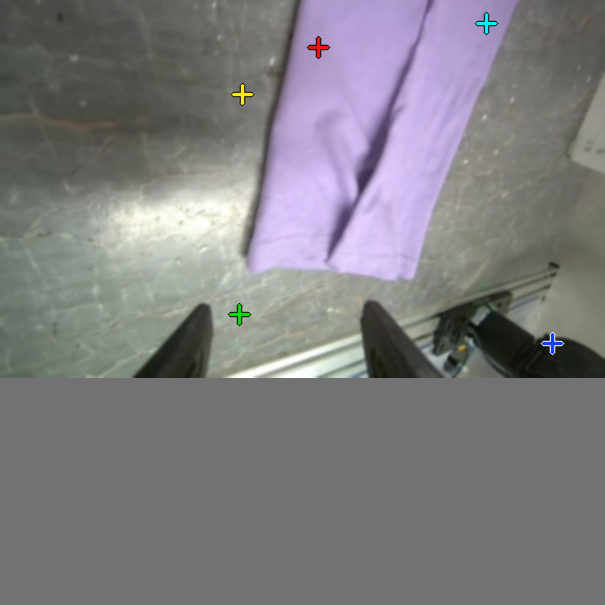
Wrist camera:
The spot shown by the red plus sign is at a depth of 16 cm.
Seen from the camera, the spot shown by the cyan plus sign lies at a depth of 23 cm.
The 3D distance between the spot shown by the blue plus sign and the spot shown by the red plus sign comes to 47 cm.
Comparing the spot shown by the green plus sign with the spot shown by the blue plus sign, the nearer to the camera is the spot shown by the green plus sign.
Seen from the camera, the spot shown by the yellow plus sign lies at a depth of 15 cm.
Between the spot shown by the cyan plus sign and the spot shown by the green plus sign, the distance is 32 cm.
